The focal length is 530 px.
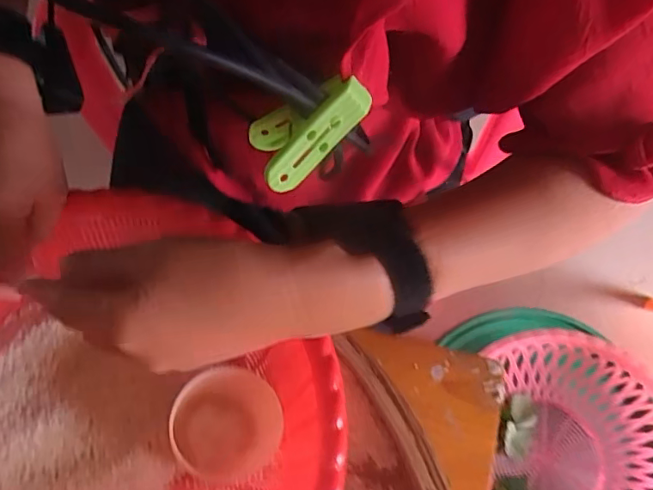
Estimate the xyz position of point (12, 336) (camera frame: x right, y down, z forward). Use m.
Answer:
(-0.270, 0.079, 0.455)

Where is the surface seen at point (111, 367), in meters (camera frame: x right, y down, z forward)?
(-0.177, 0.101, 0.435)

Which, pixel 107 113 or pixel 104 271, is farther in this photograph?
pixel 107 113

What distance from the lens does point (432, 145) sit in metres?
0.51

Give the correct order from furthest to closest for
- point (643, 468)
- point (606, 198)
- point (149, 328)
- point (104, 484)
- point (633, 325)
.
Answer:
point (633, 325)
point (643, 468)
point (104, 484)
point (606, 198)
point (149, 328)

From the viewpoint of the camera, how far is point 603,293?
1118mm

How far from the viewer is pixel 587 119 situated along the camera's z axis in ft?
0.84

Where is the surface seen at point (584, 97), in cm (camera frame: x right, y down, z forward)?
(12.1, -6.9, 24.8)

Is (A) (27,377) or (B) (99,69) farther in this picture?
(B) (99,69)

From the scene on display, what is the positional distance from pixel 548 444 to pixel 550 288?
1.924 feet

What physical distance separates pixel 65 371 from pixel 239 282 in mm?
261

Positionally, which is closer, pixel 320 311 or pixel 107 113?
pixel 320 311

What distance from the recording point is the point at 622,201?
27.9cm

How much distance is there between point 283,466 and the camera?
0.37 m

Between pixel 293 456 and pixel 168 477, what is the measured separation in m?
0.12

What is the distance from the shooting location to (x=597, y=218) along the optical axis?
0.939ft

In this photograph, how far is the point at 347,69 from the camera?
21.0 centimetres

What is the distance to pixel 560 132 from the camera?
28.6cm

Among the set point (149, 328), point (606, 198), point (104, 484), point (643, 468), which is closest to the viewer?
point (149, 328)

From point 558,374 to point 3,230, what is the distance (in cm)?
59.7

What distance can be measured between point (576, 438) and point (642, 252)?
0.68m

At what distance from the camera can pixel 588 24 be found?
204 mm

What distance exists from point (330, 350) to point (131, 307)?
0.507 feet
